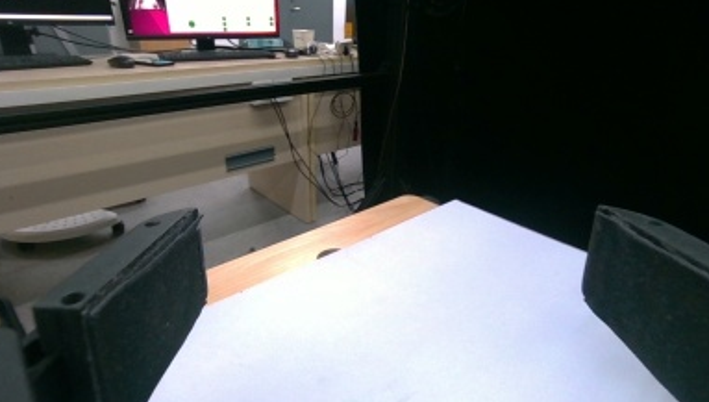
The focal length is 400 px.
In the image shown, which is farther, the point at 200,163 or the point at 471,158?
the point at 471,158

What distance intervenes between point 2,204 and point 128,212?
2.622 feet

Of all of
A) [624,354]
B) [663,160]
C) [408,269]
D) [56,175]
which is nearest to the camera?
[624,354]

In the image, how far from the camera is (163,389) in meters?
0.34

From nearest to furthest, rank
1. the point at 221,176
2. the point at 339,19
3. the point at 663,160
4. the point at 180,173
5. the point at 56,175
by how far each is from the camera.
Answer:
the point at 663,160 < the point at 56,175 < the point at 180,173 < the point at 221,176 < the point at 339,19

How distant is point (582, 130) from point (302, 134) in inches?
41.23

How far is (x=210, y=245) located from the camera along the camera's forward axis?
1.70 meters

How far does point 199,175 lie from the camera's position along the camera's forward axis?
1.49m

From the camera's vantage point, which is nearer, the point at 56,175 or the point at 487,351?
the point at 487,351

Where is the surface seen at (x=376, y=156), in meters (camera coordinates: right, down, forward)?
(0.090, -0.182, 1.640)

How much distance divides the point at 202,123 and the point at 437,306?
1237 millimetres

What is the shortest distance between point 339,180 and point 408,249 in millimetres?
1464

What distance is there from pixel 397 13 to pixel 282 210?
3.516ft

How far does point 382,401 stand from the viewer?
0.33 m

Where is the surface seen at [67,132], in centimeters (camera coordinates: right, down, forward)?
(-85.4, -20.4, 117.5)

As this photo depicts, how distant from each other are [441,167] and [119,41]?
1439mm

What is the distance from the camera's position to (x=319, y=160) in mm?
1874

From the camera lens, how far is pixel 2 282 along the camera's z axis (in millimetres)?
1444

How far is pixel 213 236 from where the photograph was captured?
1.77 m

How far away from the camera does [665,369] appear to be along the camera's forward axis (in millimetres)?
77

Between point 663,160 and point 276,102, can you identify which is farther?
point 276,102

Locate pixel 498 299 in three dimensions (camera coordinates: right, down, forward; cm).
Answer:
(16.3, 11.1, 45.6)

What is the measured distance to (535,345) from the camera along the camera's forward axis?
393mm
